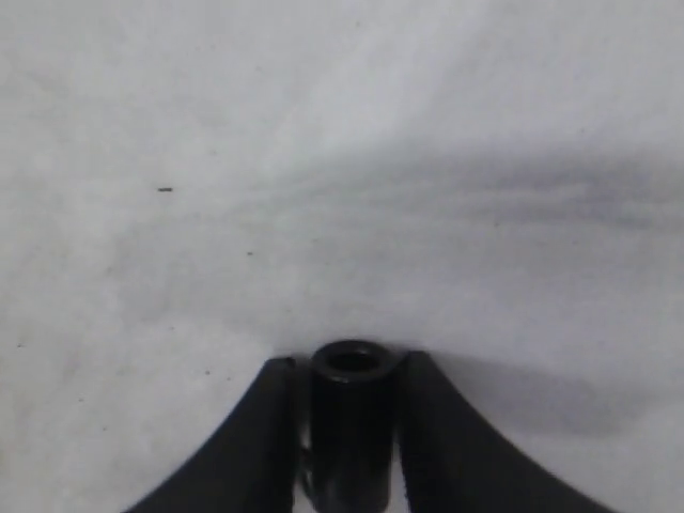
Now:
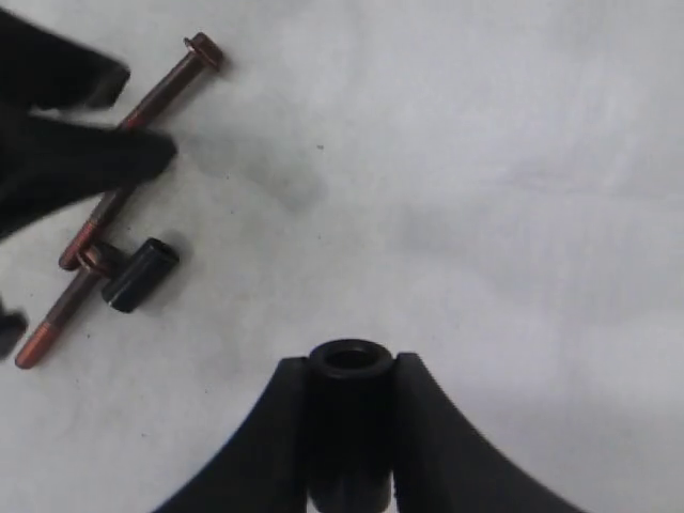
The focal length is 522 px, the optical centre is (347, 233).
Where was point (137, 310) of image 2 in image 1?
out of view
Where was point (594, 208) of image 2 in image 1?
out of view
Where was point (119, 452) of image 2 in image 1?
out of view
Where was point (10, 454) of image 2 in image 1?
out of view
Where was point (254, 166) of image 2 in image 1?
[48, 245]
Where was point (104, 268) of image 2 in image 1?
out of view
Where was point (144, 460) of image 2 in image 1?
out of view
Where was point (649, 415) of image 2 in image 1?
out of view
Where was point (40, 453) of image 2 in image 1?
out of view
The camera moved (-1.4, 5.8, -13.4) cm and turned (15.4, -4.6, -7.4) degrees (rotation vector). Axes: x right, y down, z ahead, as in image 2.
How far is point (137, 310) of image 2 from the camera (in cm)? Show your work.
Same point in image 1: out of view, so can't triangulate
Depth by eye ≈ 25.6 cm
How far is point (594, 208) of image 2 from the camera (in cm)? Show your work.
Same point in image 1: out of view, so can't triangulate
Depth by eye ≈ 23.0 cm
